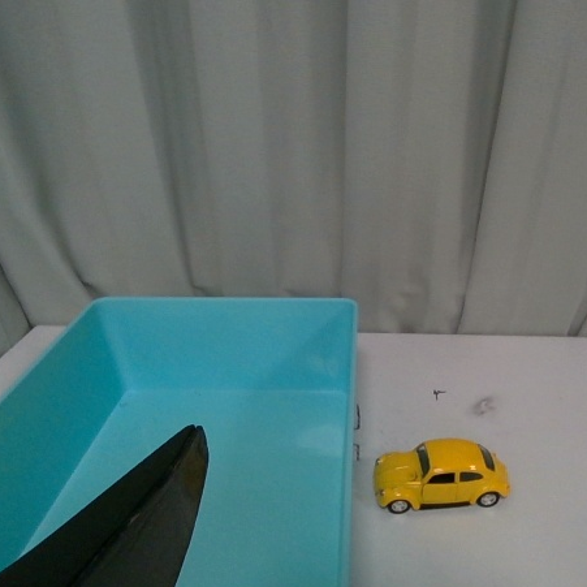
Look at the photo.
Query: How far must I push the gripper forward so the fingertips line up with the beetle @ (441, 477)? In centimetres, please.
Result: 19.5 centimetres
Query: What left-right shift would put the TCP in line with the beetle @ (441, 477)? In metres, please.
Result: 0.051 metres right
